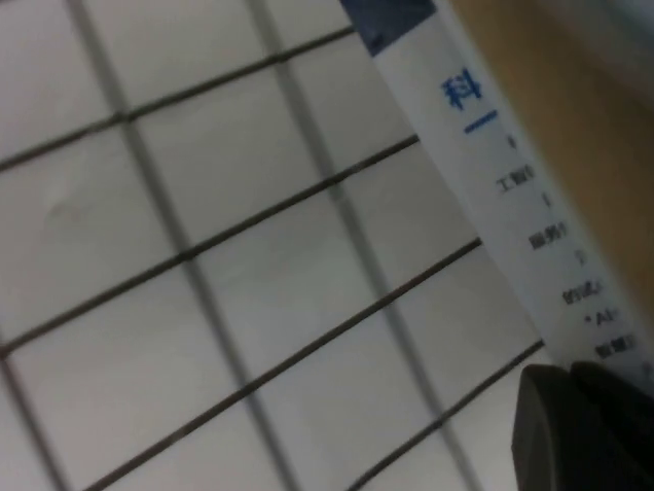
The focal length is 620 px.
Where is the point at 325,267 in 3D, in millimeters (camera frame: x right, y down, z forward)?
(-1, 7, 208)

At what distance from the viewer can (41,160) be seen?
0.610ft

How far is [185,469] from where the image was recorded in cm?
18.2

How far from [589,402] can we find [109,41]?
0.578 feet

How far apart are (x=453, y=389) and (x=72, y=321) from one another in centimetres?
12.7

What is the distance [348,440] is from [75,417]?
0.083m

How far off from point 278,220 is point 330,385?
2.25 inches

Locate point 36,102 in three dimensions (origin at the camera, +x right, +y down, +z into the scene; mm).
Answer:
(-87, -43, 188)

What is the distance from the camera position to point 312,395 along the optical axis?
0.199 meters

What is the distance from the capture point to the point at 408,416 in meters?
0.210

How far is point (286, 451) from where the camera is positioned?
7.58 inches

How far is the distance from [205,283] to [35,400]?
5.7 cm

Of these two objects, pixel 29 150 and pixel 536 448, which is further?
pixel 29 150

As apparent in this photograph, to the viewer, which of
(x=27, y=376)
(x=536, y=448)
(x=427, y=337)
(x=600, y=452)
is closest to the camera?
(x=600, y=452)

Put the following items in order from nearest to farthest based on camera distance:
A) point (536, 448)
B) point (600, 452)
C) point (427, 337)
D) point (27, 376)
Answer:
point (600, 452) → point (536, 448) → point (27, 376) → point (427, 337)

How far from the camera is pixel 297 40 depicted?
225mm

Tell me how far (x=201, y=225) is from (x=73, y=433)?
71 mm

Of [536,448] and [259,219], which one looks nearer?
[536,448]

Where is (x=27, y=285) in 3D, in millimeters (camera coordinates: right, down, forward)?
(-86, 11, 178)

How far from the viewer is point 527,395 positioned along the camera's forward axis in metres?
0.108

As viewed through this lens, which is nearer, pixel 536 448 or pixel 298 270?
pixel 536 448

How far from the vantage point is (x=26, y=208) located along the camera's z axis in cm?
18.2

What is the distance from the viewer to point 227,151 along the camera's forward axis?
20.7 cm
